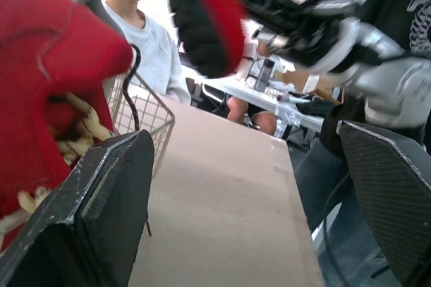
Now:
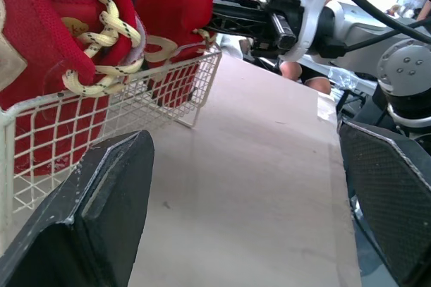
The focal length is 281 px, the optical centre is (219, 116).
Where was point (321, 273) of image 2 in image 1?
out of view
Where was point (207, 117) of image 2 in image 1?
[160, 185]
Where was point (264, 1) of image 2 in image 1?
moved
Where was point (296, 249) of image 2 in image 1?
out of view
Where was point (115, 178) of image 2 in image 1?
on the gripper
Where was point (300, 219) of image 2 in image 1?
out of view
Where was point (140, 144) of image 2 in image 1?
on the gripper
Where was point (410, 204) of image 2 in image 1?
on the gripper
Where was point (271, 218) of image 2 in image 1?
out of view
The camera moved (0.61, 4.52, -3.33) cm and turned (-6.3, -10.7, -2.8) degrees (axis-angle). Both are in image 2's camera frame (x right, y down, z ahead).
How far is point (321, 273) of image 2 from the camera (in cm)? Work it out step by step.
In image 1: out of view, so can't triangulate
Depth by eye ≈ 22.5 cm
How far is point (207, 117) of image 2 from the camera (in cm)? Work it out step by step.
In image 1: (160, 185)
Lens distortion: small
Corrected for the turn = (160, 185) rotated by (6.3, 10.7, 2.8) degrees = (212, 150)
Disparity in y = 150 - 117 = 33 px
Pixels from centre = 150 - 116 = 34 px
Depth = (focal length · move down - pixels from centre · move ahead) / disparity = (281 · 4.52 - 34 · (-3.33)) / 33 = (1270.12 - (-113.22)) / 33 = 1383.34 / 33 = 41.9 cm
